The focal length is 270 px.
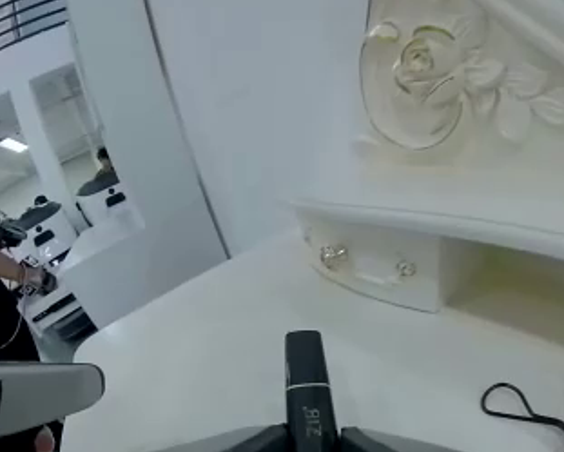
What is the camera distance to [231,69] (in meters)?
0.575

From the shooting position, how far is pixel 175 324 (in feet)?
0.938

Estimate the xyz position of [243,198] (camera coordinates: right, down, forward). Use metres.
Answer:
(-0.107, -0.077, 0.787)

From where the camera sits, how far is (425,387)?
13.2cm

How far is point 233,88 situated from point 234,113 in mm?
58

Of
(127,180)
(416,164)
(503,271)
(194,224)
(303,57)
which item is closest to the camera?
(503,271)

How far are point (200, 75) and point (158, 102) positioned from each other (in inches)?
13.11

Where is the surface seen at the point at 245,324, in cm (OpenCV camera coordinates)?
(-3.6, 9.2, 24.8)

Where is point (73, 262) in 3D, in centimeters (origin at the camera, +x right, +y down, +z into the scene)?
(-77.3, 9.6, 90.3)

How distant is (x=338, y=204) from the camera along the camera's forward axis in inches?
8.15

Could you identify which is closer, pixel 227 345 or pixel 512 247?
pixel 512 247

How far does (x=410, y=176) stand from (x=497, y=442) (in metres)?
0.254

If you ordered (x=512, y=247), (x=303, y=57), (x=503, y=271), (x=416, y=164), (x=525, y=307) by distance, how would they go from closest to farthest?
(x=512, y=247), (x=525, y=307), (x=503, y=271), (x=416, y=164), (x=303, y=57)

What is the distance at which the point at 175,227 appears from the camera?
1.055 m

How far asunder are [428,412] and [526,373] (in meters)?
0.072

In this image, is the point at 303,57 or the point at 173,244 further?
the point at 173,244

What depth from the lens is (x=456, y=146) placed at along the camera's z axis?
9.02 inches

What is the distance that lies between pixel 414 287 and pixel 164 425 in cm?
21.7

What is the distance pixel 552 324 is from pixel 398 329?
12.1cm

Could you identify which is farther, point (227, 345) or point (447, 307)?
point (227, 345)

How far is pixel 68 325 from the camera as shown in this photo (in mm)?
879

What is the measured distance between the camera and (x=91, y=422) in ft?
0.580

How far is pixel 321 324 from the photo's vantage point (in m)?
0.217
